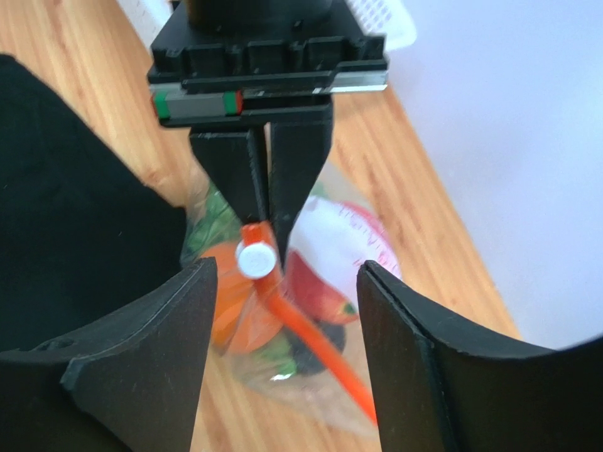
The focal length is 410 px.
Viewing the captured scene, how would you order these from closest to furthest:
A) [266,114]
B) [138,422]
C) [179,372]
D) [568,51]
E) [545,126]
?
[138,422]
[179,372]
[266,114]
[568,51]
[545,126]

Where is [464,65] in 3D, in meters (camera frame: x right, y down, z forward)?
(0.216, -0.213, 0.543)

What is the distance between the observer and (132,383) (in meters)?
0.072

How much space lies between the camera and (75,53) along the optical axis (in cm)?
38.2

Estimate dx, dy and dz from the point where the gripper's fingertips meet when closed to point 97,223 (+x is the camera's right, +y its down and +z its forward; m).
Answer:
(-0.160, -0.019, 0.172)

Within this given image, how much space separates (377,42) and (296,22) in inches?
1.16

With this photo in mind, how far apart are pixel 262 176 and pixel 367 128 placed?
0.440 meters

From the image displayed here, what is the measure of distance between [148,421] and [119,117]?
0.363 meters

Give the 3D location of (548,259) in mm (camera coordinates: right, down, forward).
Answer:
(312, 43, 521)

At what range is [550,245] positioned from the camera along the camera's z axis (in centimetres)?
51.6

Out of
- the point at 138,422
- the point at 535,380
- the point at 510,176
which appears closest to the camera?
the point at 535,380

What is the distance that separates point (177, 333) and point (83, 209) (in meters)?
0.269

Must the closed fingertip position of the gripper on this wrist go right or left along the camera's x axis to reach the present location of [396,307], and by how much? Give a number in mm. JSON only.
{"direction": "right", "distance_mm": 30}

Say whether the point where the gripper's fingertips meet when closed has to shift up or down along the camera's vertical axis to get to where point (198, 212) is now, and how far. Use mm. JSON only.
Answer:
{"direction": "up", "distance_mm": 29}

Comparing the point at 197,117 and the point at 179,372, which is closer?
the point at 179,372

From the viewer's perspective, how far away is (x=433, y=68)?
1.897 ft

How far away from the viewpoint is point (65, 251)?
0.984 feet

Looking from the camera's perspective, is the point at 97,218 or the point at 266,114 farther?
the point at 97,218

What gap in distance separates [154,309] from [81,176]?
0.285 meters

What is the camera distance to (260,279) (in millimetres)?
181

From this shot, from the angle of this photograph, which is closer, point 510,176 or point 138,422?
point 138,422

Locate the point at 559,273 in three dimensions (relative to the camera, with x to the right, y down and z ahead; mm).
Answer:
(322, 59, 515)

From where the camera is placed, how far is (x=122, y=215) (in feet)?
1.102

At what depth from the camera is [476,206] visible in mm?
578

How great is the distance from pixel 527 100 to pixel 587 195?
13.0 cm

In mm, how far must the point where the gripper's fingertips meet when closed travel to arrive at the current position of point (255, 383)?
235

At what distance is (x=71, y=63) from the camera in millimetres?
377
